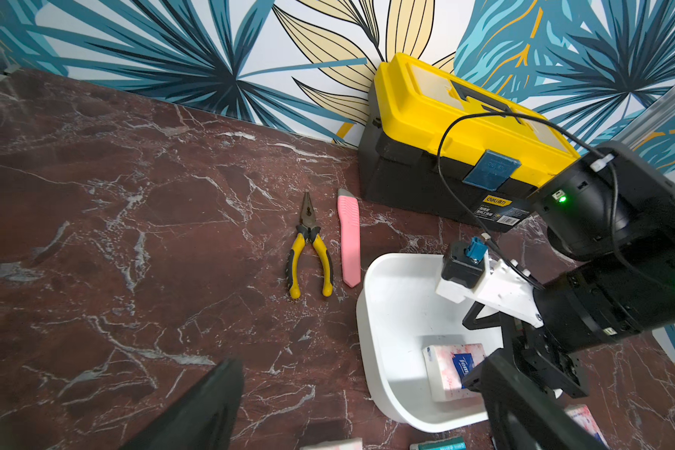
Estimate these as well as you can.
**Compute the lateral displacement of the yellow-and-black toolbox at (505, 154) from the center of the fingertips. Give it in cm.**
Looks like 21.2 cm to the right.

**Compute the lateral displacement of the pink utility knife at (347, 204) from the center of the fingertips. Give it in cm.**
Looks like 2.1 cm to the left.

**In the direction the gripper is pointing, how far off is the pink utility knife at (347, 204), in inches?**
12.1 in forward.

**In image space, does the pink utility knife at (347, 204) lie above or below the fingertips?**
The pink utility knife at (347, 204) appears above the fingertips in the photo.

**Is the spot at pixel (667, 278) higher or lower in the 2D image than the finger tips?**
In the 2D image, the spot at pixel (667, 278) appears higher than the finger tips.

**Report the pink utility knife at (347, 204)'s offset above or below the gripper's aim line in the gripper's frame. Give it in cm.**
The gripper should go 6.6 cm down.

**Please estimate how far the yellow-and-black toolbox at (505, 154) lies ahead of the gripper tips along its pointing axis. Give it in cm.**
The yellow-and-black toolbox at (505, 154) is 31.2 cm ahead.

